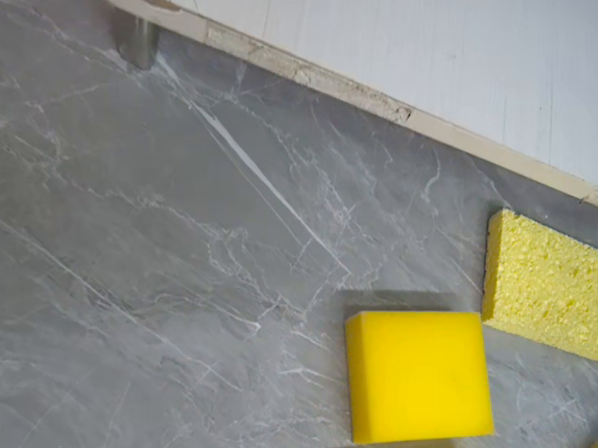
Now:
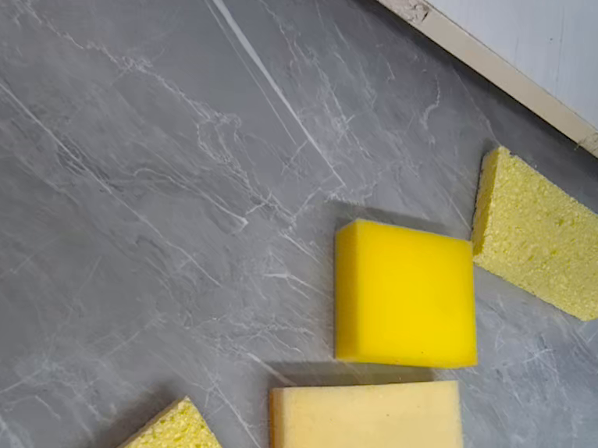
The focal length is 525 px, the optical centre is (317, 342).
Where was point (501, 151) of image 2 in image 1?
[506, 214]
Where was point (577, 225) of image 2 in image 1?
[594, 271]
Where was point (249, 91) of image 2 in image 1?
[253, 203]
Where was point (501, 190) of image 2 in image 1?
[508, 252]
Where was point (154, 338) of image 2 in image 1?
out of view
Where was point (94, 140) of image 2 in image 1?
[117, 278]
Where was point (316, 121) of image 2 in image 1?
[319, 218]
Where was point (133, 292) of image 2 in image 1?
[161, 409]
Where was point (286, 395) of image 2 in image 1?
out of view
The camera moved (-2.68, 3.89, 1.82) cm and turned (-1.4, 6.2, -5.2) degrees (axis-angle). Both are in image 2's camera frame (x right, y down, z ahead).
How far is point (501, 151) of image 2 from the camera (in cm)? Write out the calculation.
Same point in image 1: (506, 214)
Lens distortion: small, but non-square pixels can throw off triangulation
Depth by eye ≈ 35.4 cm
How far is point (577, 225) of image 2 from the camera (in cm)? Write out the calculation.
Same point in image 1: (594, 271)
Lens distortion: small, but non-square pixels can throw off triangulation
Depth by eye ≈ 38.5 cm
